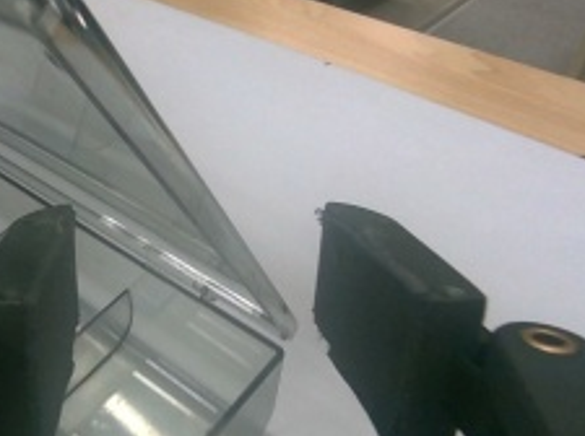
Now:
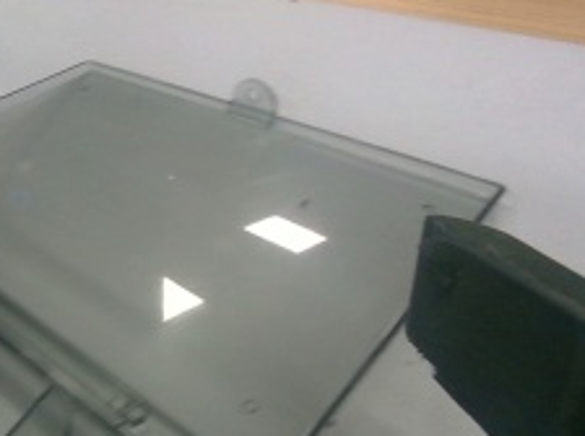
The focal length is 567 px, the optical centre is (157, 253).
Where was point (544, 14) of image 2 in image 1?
[509, 114]
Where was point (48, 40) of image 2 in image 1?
[122, 54]
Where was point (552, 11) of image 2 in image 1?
[514, 113]
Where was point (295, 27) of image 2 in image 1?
[324, 84]
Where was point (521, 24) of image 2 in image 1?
[491, 118]
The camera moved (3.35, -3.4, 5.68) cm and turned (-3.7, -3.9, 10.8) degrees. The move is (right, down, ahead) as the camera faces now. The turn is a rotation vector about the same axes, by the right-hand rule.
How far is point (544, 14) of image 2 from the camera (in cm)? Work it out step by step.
Same point in image 1: (509, 114)
Lens distortion: small
With the camera's turn undone = (509, 114) rotated by (3.7, 3.9, -10.8) degrees = (535, -5)
Shift in y = -5 - 14 = -19 px
Pixels from centre = -5 - 253 = -258 px
Depth = (focal length × move down - pixels from centre × move ahead) / shift = (567 × (-3.4) - (-258) × 5.68) / (-19) = (-1927.8 - (-1465.44)) / (-19) = -462.36 / (-19) = 24.3 cm
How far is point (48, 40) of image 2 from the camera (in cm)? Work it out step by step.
Same point in image 1: (122, 54)
Lens distortion: small
With the camera's turn undone = (122, 54) rotated by (3.7, 3.9, -10.8) degrees = (119, 20)
Shift in x = 119 - 48 = 71 px
Pixels from centre = 119 - 157 = -38 px
Depth = (focal length × move right - pixels from centre × move ahead) / shift = (567 × 3.35 - (-38) × 5.68) / 71 = (1899.45 - (-215.84)) / 71 = 2115.29 / 71 = 29.8 cm
